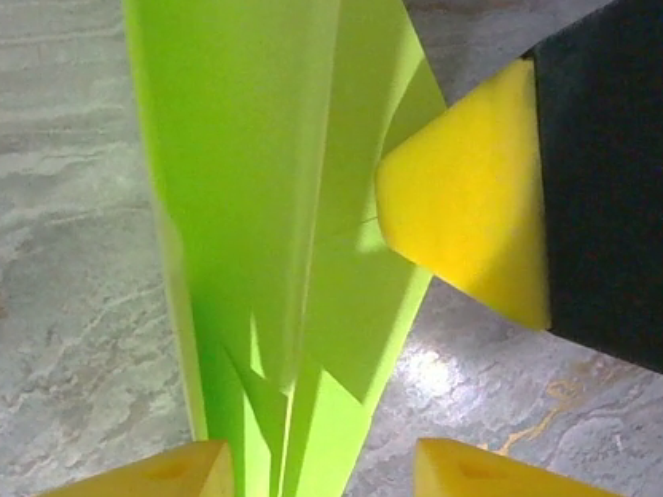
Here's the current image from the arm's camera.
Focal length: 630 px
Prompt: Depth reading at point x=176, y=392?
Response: 131 mm

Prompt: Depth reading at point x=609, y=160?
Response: 74 mm

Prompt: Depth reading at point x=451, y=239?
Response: 91 mm

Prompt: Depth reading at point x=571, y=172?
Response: 76 mm

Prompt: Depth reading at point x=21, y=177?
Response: 113 mm

